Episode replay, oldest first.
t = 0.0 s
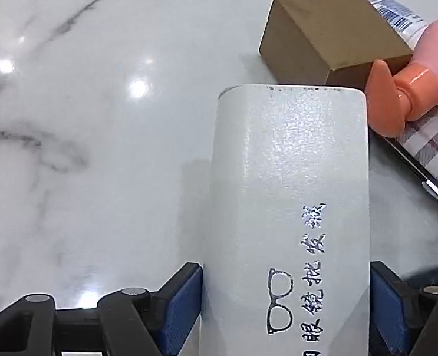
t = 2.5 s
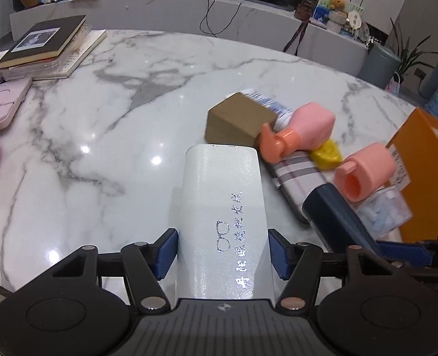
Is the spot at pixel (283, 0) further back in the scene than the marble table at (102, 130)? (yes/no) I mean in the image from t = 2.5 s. Yes.
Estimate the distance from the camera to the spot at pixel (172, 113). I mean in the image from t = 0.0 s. The range from the camera to the spot at pixel (172, 113) is 23.1cm.
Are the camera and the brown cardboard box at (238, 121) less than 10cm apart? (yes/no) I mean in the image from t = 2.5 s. No.
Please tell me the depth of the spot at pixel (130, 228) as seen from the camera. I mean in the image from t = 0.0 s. Along the camera's viewing axis, the spot at pixel (130, 228) is 19.6cm out.
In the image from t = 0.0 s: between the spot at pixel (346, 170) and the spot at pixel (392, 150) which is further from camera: When the spot at pixel (346, 170) and the spot at pixel (392, 150) are compared by camera distance, the farther is the spot at pixel (392, 150).
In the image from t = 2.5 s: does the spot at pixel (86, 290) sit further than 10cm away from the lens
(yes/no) No.
